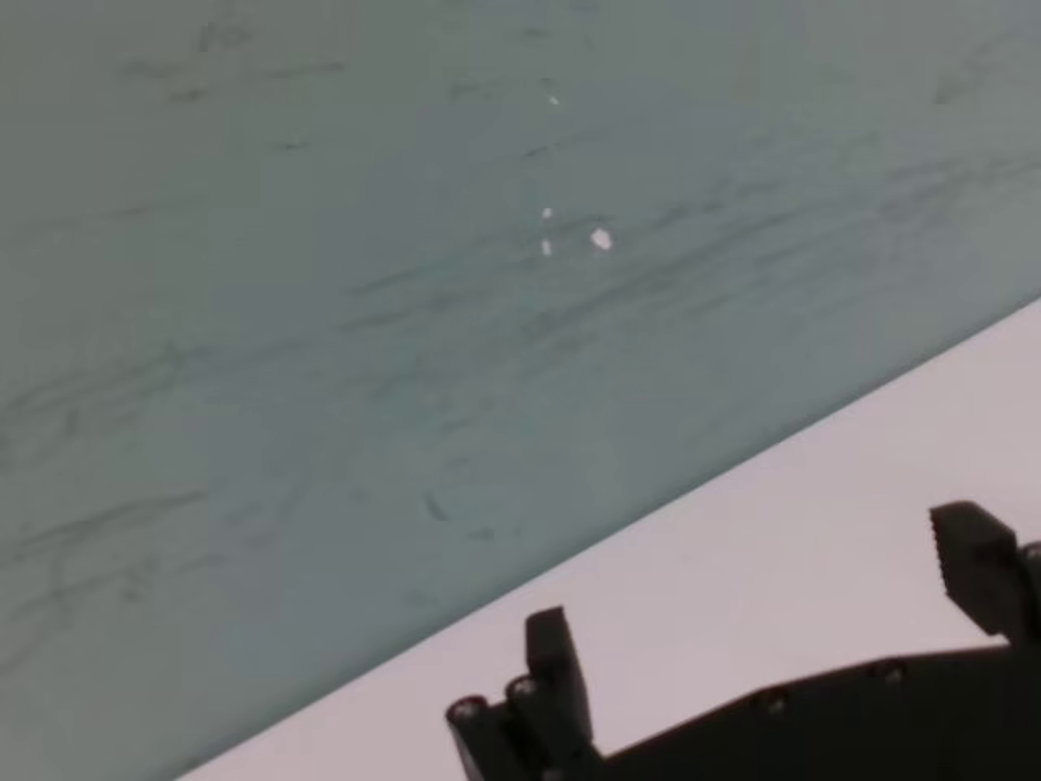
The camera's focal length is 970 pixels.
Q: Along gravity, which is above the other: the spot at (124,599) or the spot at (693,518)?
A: spot at (124,599)
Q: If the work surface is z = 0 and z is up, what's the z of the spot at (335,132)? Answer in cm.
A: 19.2
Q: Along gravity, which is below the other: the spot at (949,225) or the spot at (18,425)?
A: spot at (949,225)
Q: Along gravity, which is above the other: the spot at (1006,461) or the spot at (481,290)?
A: spot at (481,290)
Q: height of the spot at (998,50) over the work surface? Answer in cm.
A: 13.8
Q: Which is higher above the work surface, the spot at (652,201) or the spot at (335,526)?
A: spot at (652,201)
